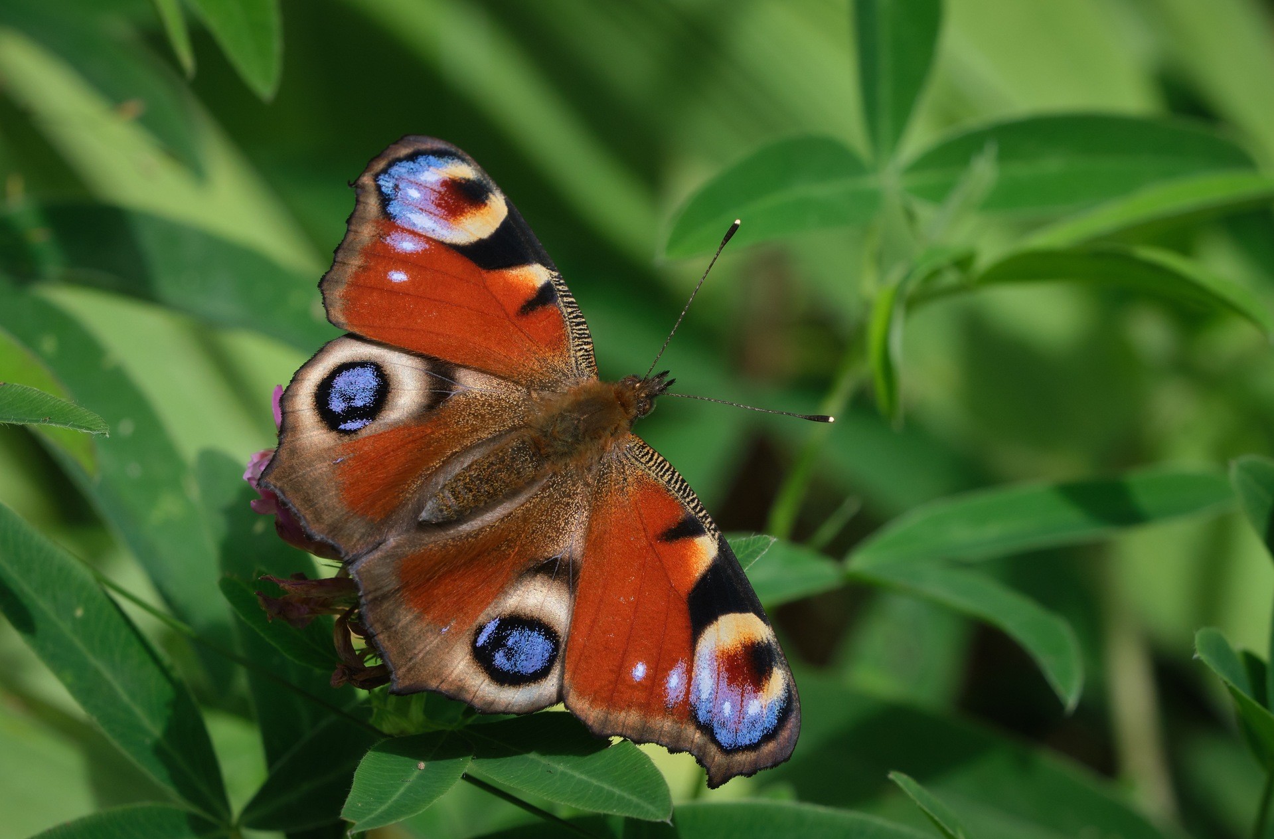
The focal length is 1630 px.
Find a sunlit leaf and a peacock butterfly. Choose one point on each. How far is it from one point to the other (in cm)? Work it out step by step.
Sunlit leaf: pixel (1041, 517), depth ≈ 15.7 cm
Peacock butterfly: pixel (515, 489), depth ≈ 12.8 cm
Offset across the image ≈ 4.9 cm
Depth offset = 15.7 − 12.8 = 2.9 cm
Total distance = √(offset across the image² + depth offset²) = √(4.9² + 2.9²) = 5.7 cm
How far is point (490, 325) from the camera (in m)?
0.137
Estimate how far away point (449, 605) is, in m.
0.117
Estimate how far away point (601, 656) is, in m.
0.116
